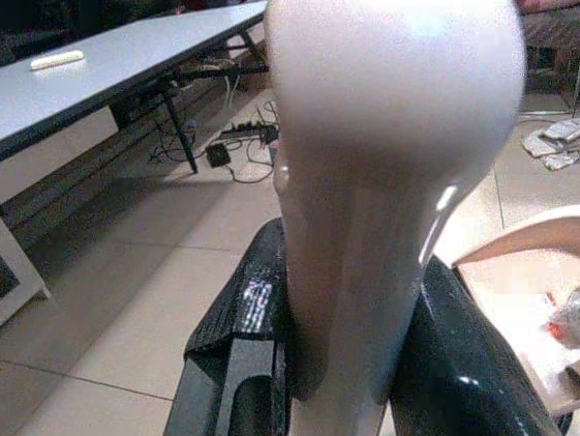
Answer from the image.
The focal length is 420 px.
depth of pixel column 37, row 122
About 610 mm

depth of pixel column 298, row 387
About 78 mm

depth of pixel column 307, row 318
About 65 mm

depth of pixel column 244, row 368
About 59 mm

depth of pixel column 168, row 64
About 840 mm

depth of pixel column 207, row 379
About 61 mm

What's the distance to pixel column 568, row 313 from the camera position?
About 554 mm

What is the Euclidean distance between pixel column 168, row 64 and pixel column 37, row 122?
About 308 mm

